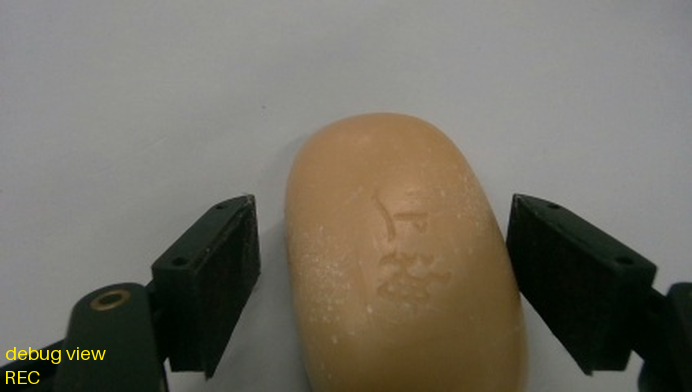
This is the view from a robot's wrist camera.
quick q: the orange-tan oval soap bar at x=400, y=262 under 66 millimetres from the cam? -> no
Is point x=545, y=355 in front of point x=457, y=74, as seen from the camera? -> yes
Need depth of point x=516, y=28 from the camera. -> 149 millimetres
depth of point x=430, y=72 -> 138 millimetres
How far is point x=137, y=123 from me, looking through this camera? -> 126 millimetres
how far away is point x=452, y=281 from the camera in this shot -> 82 millimetres
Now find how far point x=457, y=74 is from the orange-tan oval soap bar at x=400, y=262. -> 90 millimetres
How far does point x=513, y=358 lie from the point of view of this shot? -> 79 millimetres
